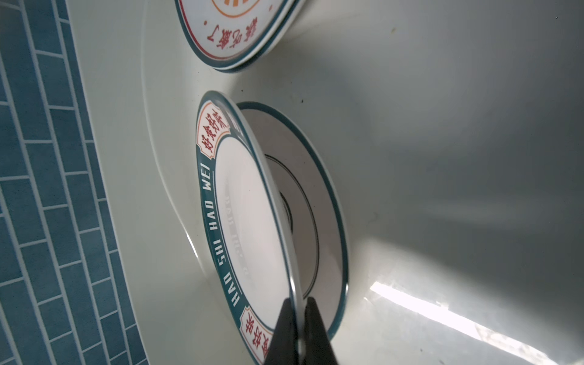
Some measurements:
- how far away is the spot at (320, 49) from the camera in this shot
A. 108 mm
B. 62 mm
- A
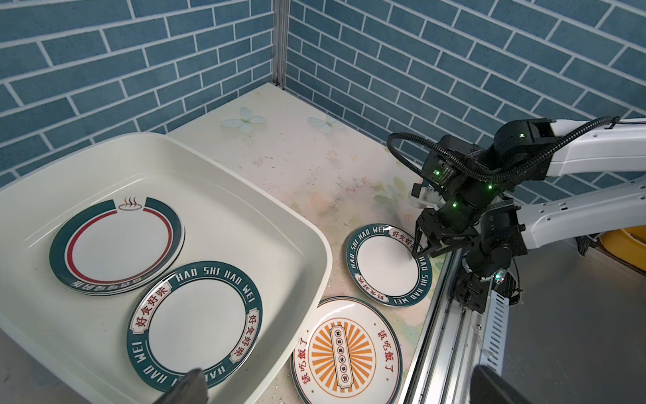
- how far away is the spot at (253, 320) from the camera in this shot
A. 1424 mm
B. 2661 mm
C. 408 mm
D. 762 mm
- C
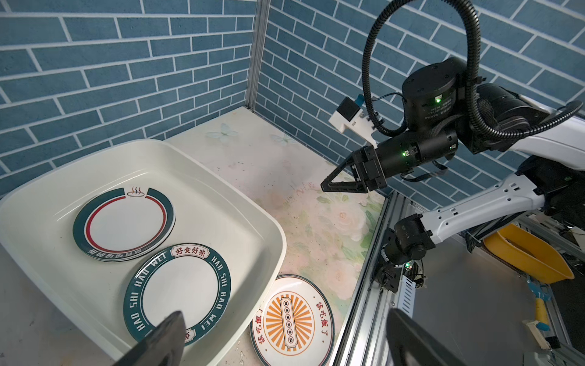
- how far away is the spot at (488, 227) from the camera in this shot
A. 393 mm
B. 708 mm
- B
